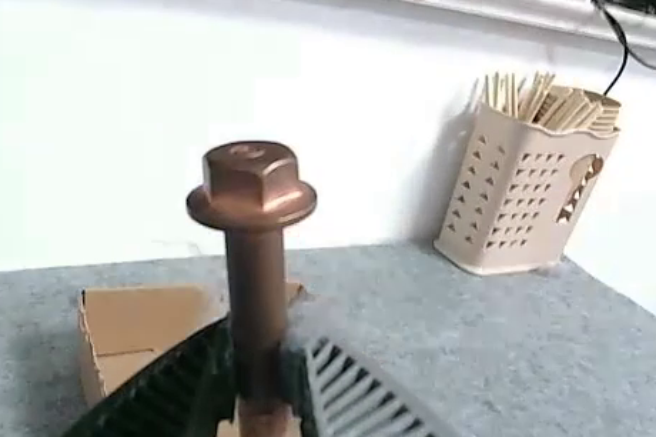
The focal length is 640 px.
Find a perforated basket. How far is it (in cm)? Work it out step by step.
Pixel: (528, 176)
Edges: (500, 272), (545, 130)
Size in pixels = sqrt((545 - 500)**2 + (272 - 130)**2) = 149 px
True size ~ 15.7 cm
Depth = focal length * true size / size in pixels = 640 * 15.7 / 149 = 67.4 cm
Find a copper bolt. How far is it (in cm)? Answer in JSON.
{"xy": [253, 194], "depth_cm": 10.8}
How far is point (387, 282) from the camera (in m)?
0.608
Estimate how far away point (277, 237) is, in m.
0.114
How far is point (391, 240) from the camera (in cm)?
69.0
